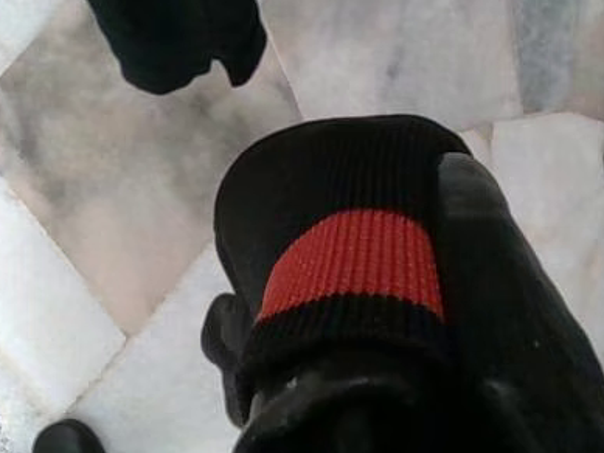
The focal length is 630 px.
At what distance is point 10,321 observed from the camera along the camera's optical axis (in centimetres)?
69.0

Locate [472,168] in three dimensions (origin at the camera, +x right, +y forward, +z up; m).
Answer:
(0.024, 0.086, 0.008)

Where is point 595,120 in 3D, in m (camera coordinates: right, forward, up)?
(0.326, 0.670, 0.118)

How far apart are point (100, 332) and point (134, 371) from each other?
5.5cm

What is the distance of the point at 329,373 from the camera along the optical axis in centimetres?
7.6

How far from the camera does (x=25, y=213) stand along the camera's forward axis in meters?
0.704

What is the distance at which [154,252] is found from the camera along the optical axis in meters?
0.685

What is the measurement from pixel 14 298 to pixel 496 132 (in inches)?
21.64

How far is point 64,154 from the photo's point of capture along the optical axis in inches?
27.93

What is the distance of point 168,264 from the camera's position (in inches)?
26.85

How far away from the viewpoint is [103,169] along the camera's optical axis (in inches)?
27.66

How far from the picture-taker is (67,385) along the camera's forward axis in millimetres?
675

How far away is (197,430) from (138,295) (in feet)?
0.502

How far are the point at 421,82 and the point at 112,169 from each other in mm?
355

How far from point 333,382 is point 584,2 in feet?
2.435

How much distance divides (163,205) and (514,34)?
0.436 meters

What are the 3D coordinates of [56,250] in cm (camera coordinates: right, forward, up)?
(-26.3, 69.5, -2.5)

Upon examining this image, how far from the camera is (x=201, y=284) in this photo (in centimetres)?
67.7
